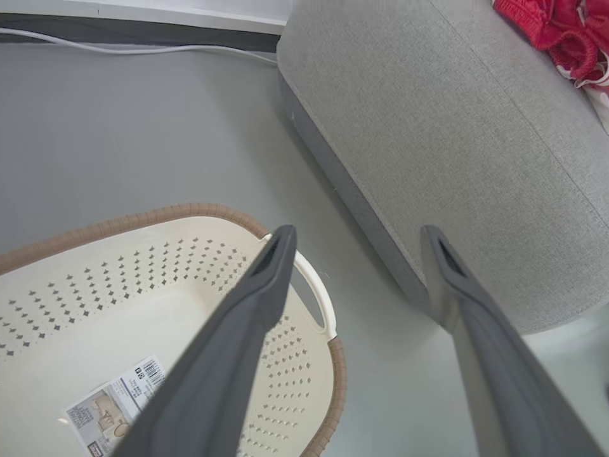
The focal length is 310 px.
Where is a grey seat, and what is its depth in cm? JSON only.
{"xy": [458, 141], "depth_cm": 31.1}
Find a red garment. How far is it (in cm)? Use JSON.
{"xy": [577, 29], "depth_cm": 31.2}
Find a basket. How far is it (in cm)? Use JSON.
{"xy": [95, 300], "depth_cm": 26.0}
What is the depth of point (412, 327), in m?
0.463
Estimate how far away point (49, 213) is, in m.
0.291
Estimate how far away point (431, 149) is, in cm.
32.8
